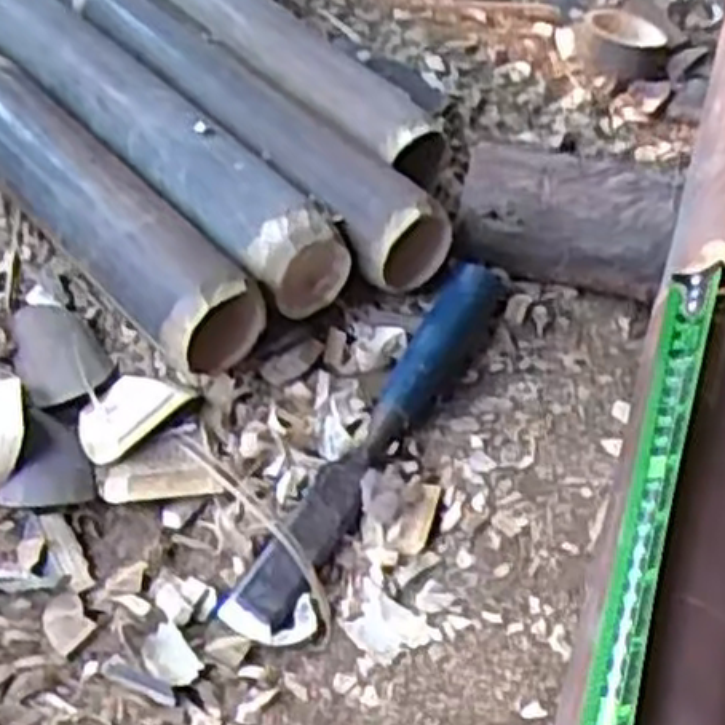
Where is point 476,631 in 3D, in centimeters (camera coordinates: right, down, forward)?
(4.8, 11.3, 48.0)

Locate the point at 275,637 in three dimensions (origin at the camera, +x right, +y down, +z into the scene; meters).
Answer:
(-0.036, 0.114, 0.471)

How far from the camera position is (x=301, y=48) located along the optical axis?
68.4cm

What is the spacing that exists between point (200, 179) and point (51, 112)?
109 mm

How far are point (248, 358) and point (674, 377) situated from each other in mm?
209

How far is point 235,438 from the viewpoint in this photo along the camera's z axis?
535 mm

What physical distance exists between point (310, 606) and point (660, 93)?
0.46 meters

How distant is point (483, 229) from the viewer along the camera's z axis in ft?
1.99

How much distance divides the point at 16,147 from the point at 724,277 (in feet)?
1.19

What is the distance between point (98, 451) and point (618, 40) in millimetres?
457

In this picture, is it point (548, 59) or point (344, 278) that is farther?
point (548, 59)

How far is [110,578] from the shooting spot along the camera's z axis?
1.580ft

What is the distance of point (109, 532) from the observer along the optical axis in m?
0.51

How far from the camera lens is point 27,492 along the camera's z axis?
1.650 feet

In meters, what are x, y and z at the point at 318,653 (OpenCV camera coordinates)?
(-0.018, 0.120, 0.469)

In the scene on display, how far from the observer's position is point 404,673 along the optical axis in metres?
0.46

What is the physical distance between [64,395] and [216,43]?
0.26m

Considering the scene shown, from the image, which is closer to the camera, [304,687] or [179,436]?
[304,687]

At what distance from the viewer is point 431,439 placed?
1.799 ft

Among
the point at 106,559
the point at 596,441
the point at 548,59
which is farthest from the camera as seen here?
the point at 548,59

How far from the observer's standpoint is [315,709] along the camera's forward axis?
449 millimetres

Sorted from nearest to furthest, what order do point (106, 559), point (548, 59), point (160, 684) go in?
point (160, 684) < point (106, 559) < point (548, 59)

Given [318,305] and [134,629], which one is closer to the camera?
[134,629]
